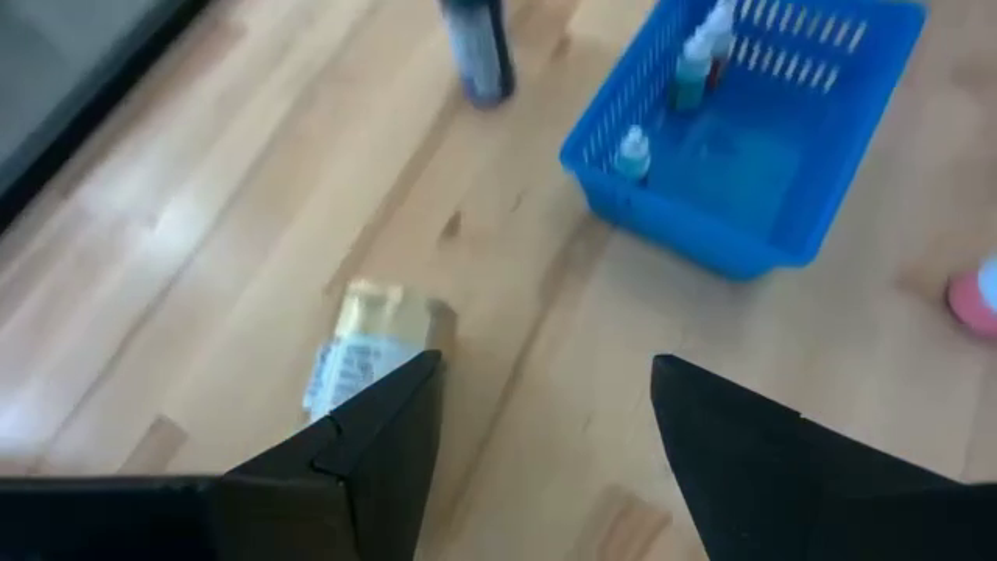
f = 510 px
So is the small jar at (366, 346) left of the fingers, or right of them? left
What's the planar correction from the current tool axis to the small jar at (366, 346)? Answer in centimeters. left by 6.5 centimeters, down by 3.7 centimeters
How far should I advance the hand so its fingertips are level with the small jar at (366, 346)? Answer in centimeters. around 8.6 centimeters
